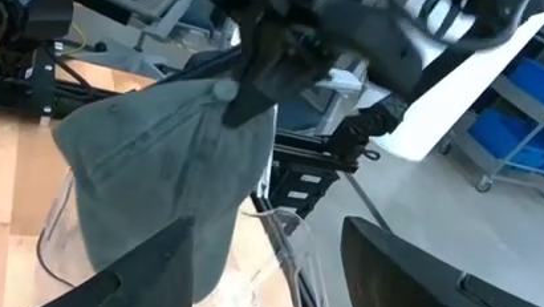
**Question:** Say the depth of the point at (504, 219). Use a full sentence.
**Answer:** In this image, the depth of the point at (504, 219) is roughly 3.73 m.

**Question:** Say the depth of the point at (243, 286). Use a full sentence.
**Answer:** In this image, the depth of the point at (243, 286) is roughly 0.50 m.

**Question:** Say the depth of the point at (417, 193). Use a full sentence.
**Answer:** In this image, the depth of the point at (417, 193) is roughly 3.26 m.

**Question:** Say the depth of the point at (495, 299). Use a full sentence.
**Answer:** In this image, the depth of the point at (495, 299) is roughly 0.07 m.

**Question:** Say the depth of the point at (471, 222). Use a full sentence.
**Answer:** In this image, the depth of the point at (471, 222) is roughly 3.34 m.

